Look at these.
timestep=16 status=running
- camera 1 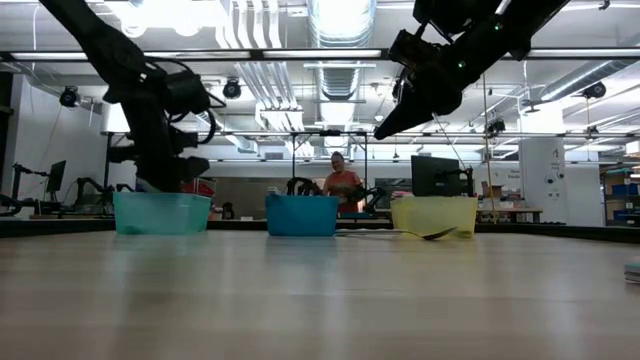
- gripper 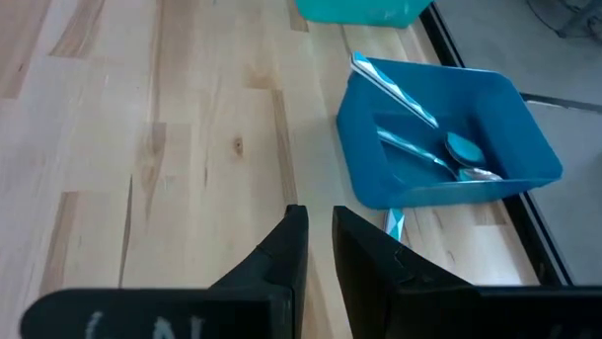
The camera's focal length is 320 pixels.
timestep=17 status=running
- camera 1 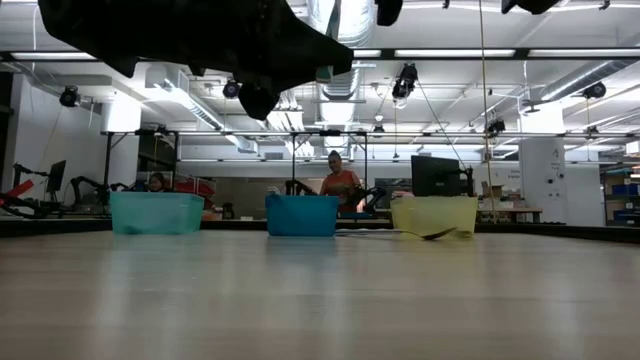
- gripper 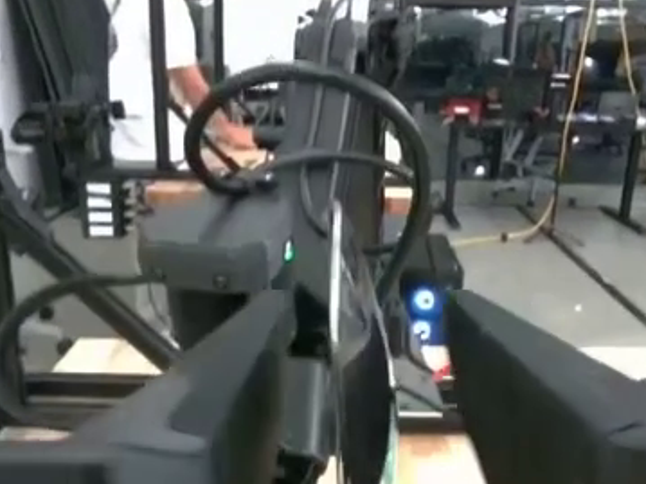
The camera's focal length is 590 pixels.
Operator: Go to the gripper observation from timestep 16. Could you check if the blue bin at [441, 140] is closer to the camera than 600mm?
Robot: Yes
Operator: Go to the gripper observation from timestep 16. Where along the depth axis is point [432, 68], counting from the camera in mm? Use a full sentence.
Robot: Measured from the camera, point [432, 68] is 315mm away.
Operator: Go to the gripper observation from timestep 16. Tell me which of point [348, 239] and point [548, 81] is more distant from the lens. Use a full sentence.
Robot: Ranking point [348, 239] and point [548, 81] by depth, the farther comes out as point [548, 81].
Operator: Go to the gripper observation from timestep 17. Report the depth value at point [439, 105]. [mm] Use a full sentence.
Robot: The distance between the lens and point [439, 105] is 4401mm.
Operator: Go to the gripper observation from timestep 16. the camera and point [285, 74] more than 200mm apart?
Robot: Yes
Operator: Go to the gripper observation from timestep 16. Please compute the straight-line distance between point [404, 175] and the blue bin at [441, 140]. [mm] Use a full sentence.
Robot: Measured point to point, point [404, 175] and the blue bin at [441, 140] are 73mm apart.
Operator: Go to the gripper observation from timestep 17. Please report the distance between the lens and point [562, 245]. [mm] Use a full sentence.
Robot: The estimated depth of point [562, 245] from the camera is 3911mm.
